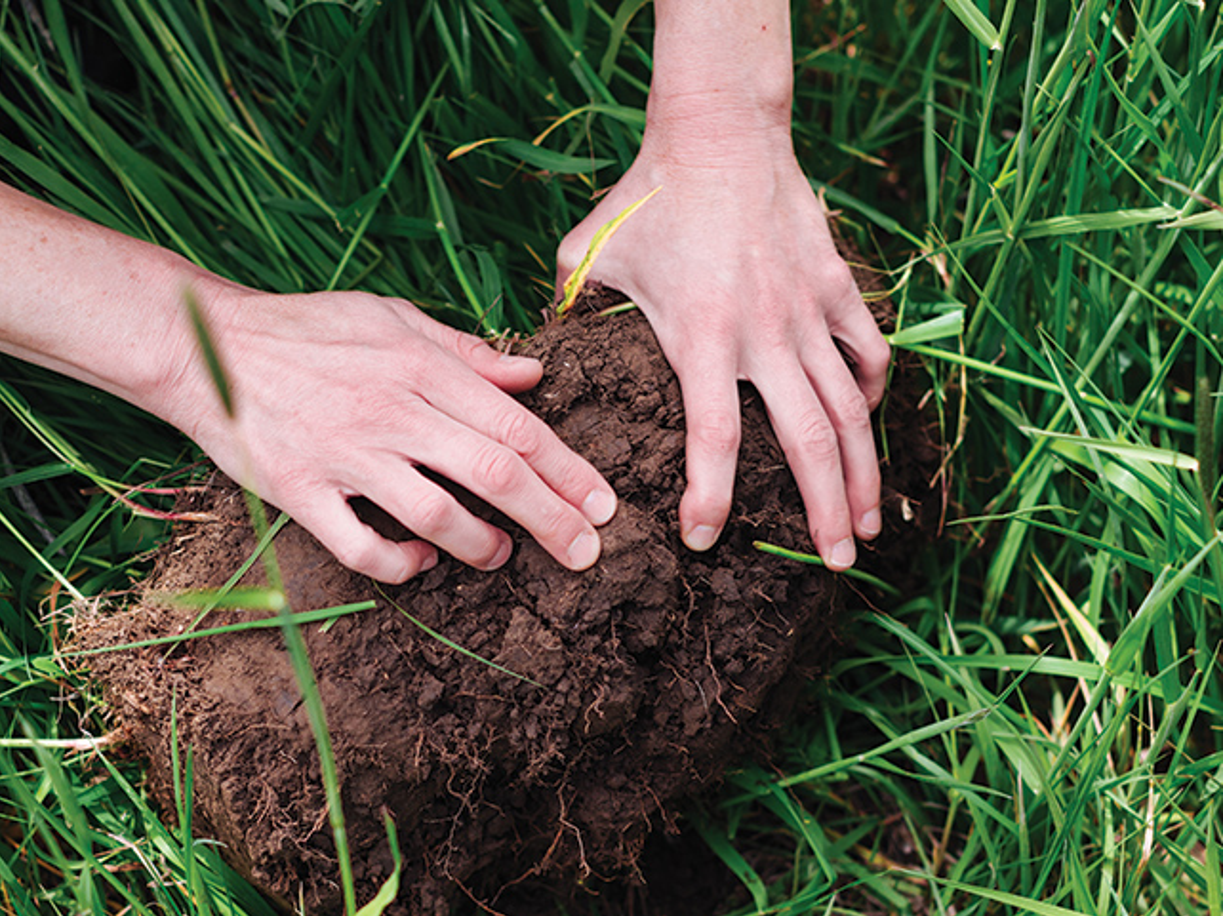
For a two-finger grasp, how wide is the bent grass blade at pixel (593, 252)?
0.2 inches.
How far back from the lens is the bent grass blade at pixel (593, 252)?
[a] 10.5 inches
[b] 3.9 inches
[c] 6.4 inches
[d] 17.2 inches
d
